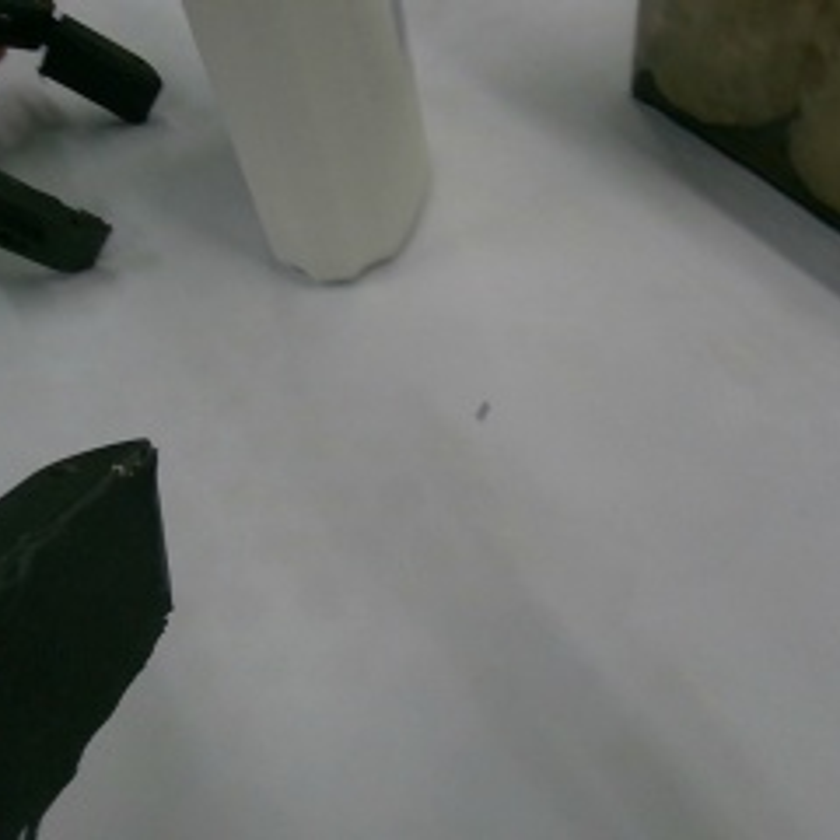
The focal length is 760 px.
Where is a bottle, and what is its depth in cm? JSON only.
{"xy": [313, 120], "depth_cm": 20.7}
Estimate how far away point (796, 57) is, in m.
0.217
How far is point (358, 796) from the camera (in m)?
0.162
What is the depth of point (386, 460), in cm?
20.8
